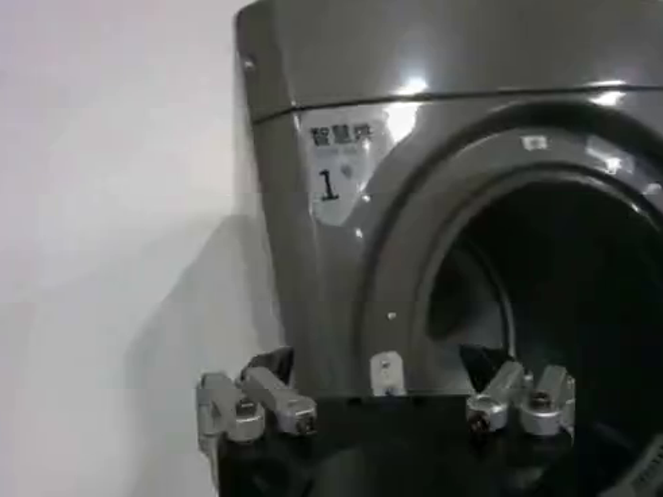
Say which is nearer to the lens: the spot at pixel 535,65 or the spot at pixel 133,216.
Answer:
The spot at pixel 535,65.
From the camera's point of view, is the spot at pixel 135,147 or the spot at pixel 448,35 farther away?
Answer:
The spot at pixel 135,147.
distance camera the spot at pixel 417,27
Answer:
0.526 metres.
